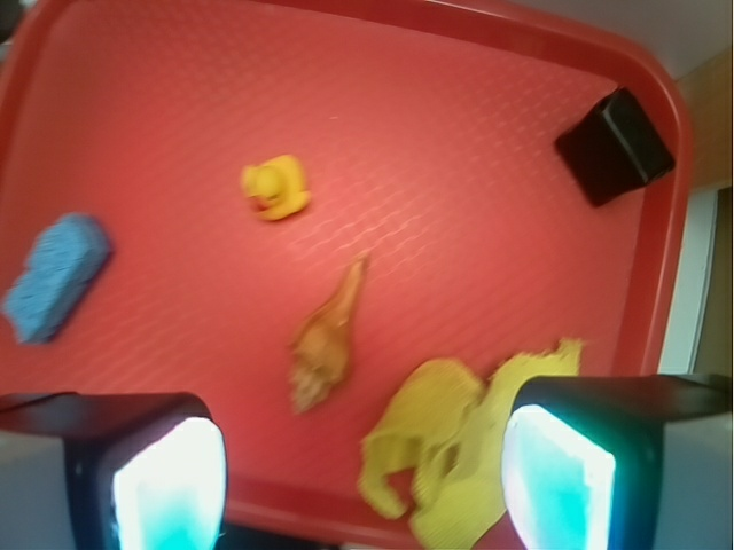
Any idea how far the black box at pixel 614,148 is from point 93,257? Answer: About 27.5 cm.
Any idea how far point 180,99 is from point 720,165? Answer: About 30.0 cm.
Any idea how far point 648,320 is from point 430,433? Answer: About 14.1 cm.
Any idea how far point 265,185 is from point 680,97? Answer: About 24.5 cm.
